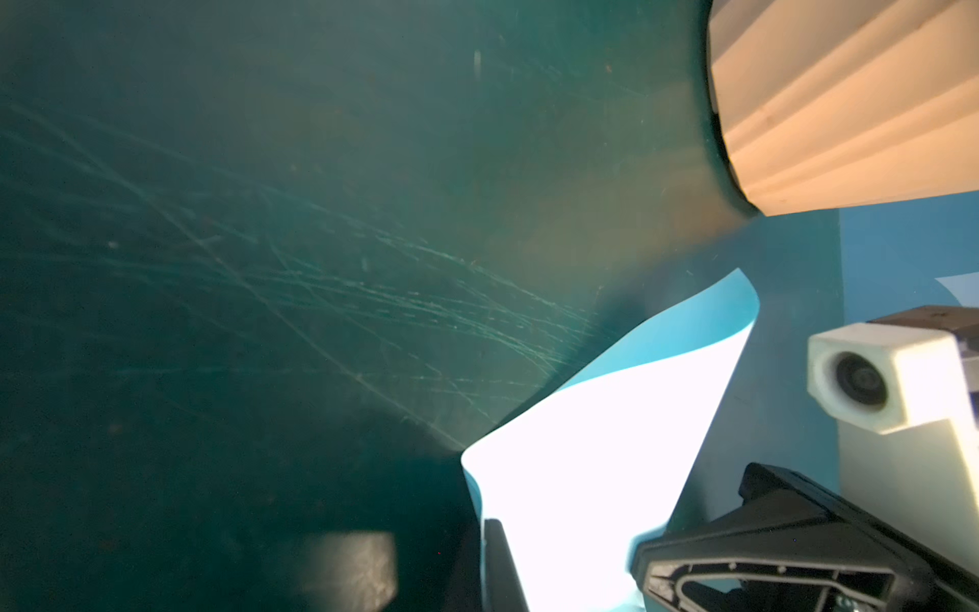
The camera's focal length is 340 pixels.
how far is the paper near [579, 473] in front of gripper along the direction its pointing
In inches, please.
0.8 inches
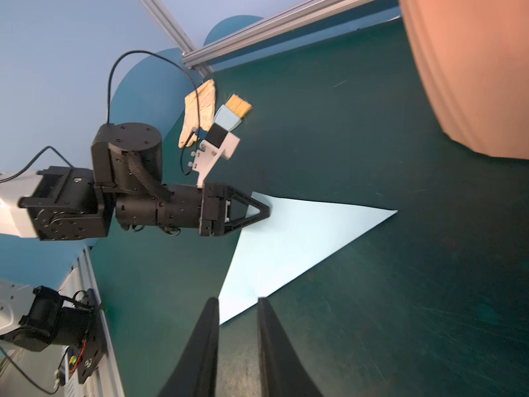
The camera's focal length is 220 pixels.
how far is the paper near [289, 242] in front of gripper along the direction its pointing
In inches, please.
7.3 inches
